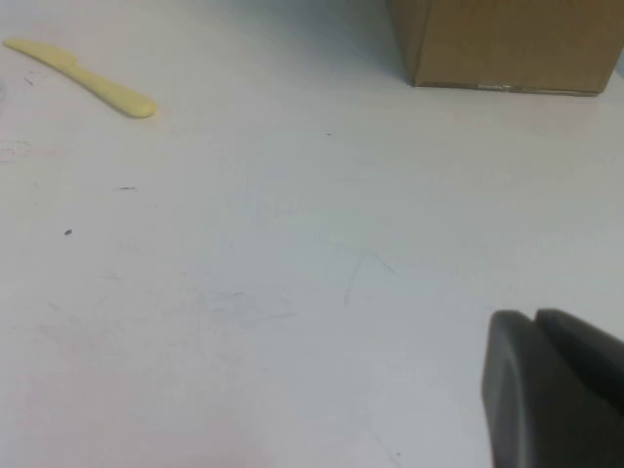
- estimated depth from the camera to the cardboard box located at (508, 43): 0.451 meters
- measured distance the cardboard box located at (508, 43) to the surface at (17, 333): 0.385 meters
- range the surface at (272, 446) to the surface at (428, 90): 0.332 meters
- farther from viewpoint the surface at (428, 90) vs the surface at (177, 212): the surface at (428, 90)
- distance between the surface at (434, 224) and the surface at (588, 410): 0.275 meters
